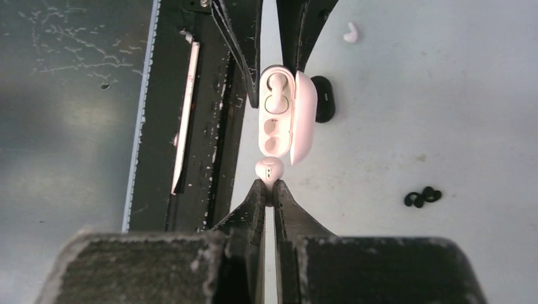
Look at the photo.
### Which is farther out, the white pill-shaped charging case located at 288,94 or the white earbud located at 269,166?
The white pill-shaped charging case

